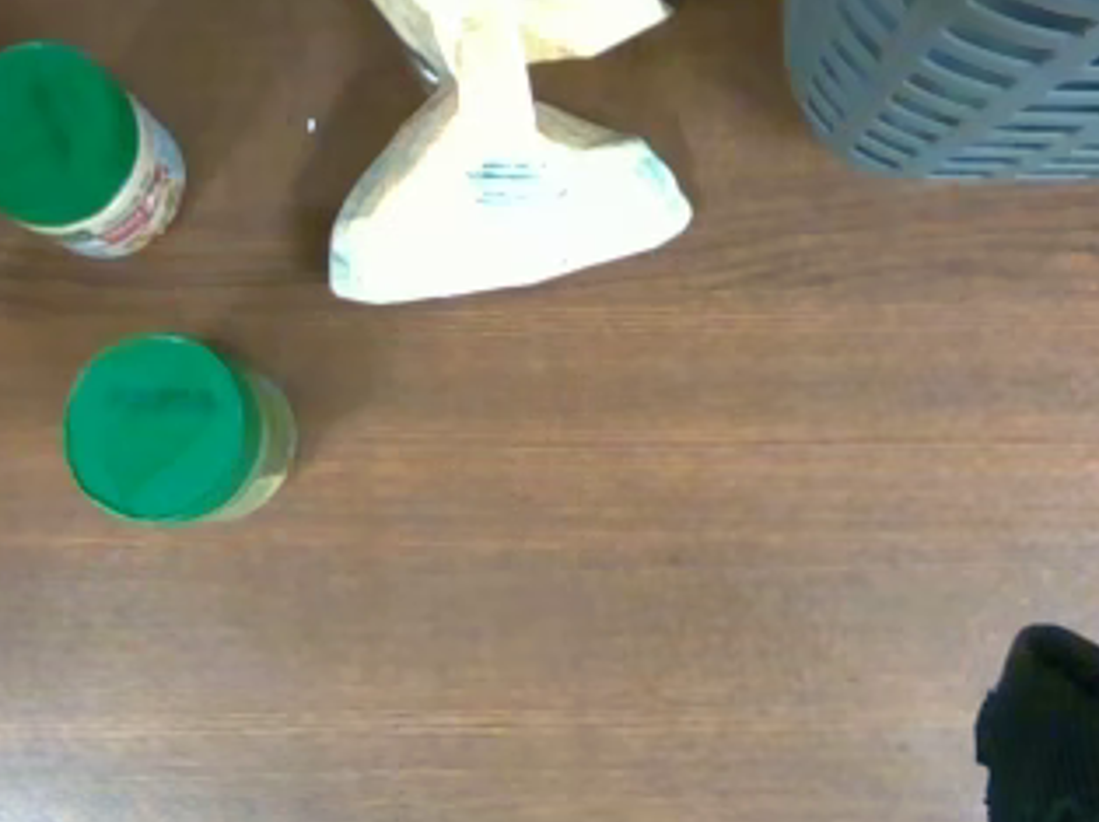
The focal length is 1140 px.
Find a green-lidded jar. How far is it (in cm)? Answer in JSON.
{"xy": [176, 414], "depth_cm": 39.0}
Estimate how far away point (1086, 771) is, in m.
0.083
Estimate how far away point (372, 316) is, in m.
0.472
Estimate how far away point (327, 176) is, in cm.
48.6
